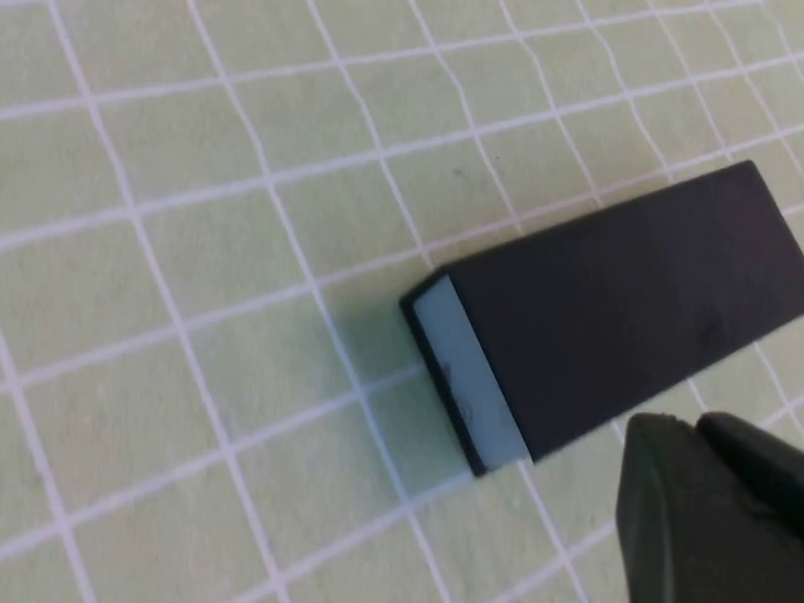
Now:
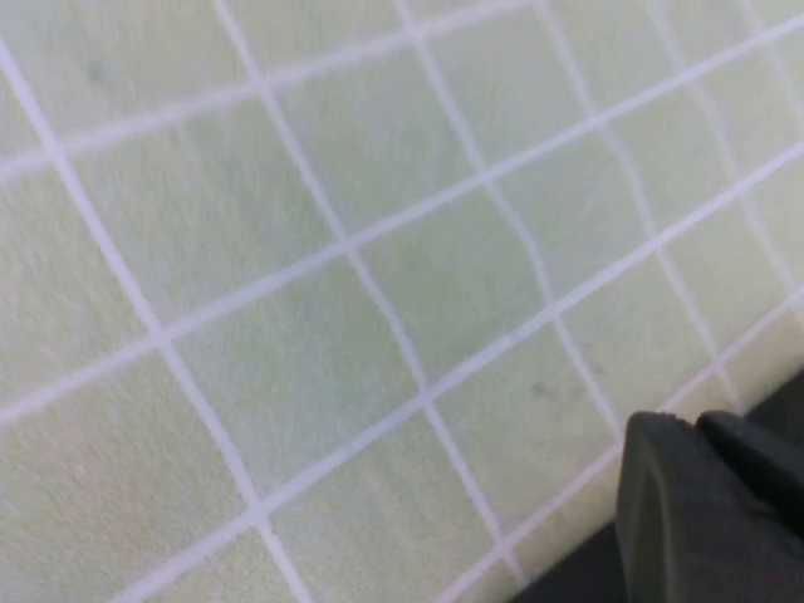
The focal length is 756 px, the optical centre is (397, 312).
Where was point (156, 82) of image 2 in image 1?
out of view
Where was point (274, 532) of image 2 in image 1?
[279, 196]
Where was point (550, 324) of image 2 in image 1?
[471, 139]
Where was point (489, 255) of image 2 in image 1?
[433, 88]
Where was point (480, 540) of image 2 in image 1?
[406, 242]
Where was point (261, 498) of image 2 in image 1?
[274, 177]
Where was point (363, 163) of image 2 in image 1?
[357, 20]
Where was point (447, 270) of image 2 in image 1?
[404, 90]
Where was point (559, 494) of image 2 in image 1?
[464, 234]
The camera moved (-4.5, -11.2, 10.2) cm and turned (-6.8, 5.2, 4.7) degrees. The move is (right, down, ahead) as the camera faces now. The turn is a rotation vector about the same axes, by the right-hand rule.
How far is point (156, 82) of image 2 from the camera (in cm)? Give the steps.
Same point in image 1: out of view, so can't triangulate
Depth: about 16.2 cm
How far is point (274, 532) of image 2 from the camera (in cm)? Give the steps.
Same point in image 1: (279, 196)
Lens distortion: small
Without the rotation = (279, 196) rotated by (6.8, -5.2, -4.7) degrees = (190, 112)
Shift in y = 112 - 532 = -420 px
Pixels from centre = 112 - 312 = -200 px
Depth = (focal length * move down - pixels from centre * move ahead) / shift = (756 * (-11.2) - (-200) * 10.2) / (-420) = (-8467.2 - (-2040)) / (-420) = -6427.2 / (-420) = 15.3 cm
